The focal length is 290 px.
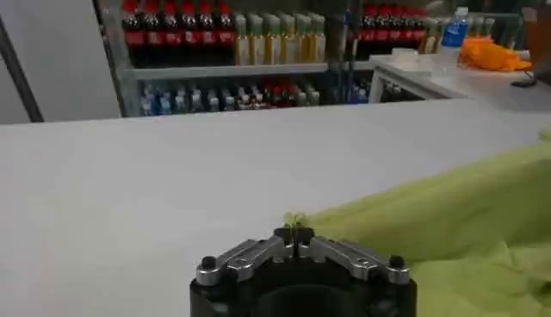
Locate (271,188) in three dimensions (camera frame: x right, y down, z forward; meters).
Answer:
(-0.006, 0.035, 0.388)

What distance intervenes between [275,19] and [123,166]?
106.1 cm

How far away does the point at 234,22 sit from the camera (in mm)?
1215

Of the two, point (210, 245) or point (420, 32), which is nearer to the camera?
point (210, 245)

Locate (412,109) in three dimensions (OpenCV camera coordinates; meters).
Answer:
(0.321, -0.123, 0.666)

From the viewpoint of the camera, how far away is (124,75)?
114.5cm

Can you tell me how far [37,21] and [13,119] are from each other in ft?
1.98

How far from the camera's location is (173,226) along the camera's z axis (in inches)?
12.71

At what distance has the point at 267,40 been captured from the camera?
4.143 feet

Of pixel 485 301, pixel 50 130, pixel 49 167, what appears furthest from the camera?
pixel 50 130

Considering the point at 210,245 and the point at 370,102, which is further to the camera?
the point at 370,102

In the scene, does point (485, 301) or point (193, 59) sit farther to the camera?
point (193, 59)

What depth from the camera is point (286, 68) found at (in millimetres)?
1306

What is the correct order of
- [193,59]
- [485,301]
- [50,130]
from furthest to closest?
[193,59] > [50,130] > [485,301]

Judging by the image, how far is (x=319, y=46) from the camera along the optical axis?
1326 millimetres

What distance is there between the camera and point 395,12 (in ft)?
4.56

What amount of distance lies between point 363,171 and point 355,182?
0.113ft

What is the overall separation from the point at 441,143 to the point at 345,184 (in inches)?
9.77

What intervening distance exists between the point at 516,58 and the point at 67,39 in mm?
2129

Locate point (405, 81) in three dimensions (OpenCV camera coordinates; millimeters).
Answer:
(489, -305, 1067)

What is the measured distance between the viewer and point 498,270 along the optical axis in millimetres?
274

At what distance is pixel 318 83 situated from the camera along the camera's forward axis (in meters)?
1.50

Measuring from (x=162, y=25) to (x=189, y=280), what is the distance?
3.790 feet
